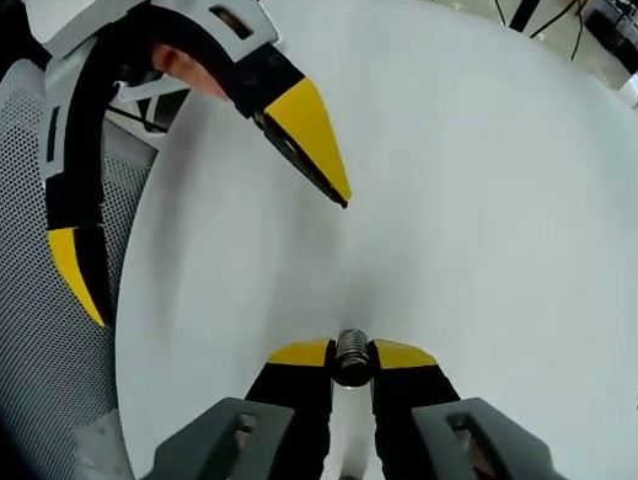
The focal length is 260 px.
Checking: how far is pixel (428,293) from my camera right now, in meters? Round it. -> Around 0.14 m.
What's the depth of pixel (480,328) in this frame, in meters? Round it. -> Around 0.14 m.
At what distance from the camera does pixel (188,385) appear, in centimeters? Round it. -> Around 14 cm.
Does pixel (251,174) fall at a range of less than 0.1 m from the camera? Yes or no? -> No.
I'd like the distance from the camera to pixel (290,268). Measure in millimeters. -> Around 154 mm.
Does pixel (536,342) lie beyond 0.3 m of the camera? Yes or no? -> No.
